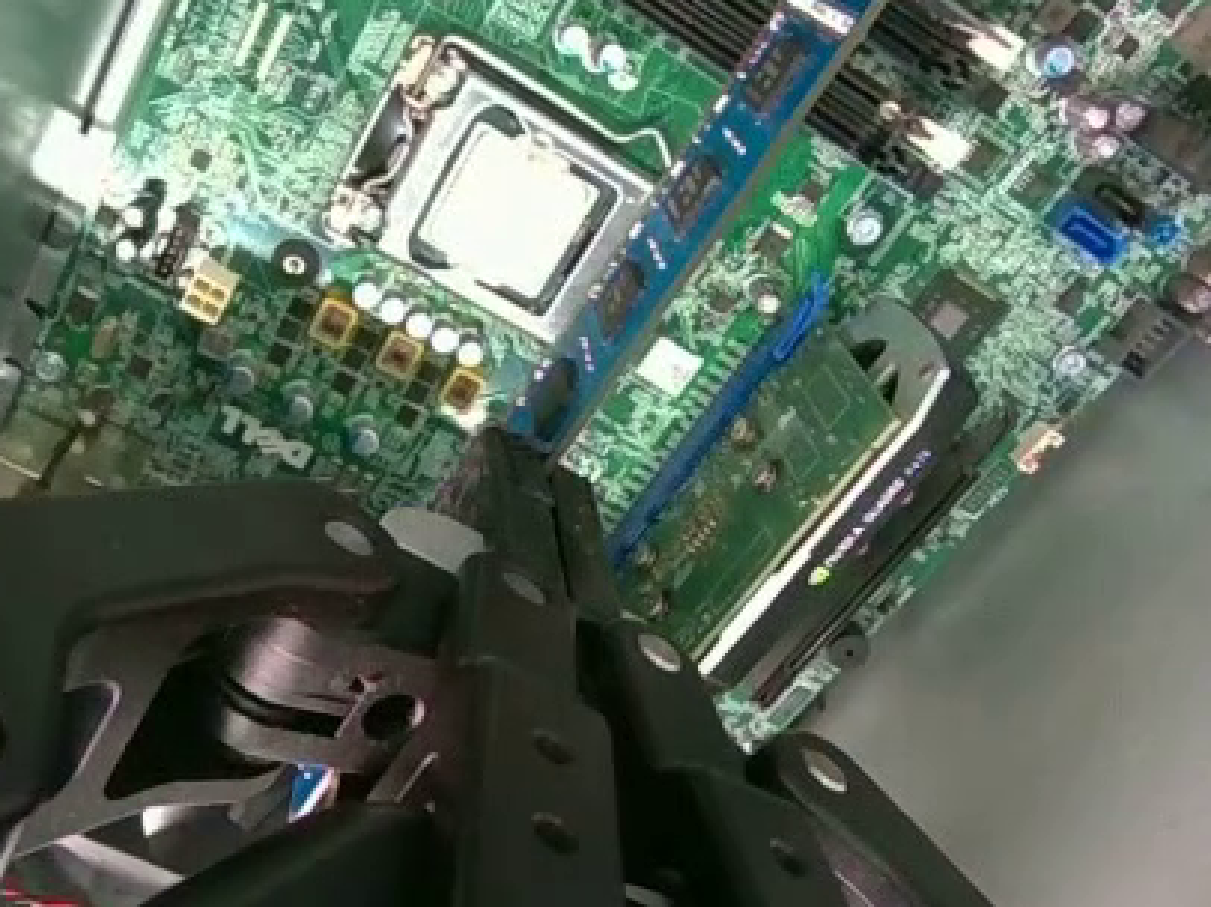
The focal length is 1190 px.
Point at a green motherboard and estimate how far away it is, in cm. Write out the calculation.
Pixel: (413, 102)
Endpoints: (137, 72), (1127, 375)
Size in pixels = √((1127 - 137)² + (375 - 72)²) = 1035 px
True size ≈ 25.3 cm
Distance = focal length · true size / size in pixels = 1190 · 25.3 / 1035 = 29.1 cm
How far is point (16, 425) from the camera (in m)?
0.31
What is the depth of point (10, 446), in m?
0.30
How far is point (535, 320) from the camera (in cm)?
29.0
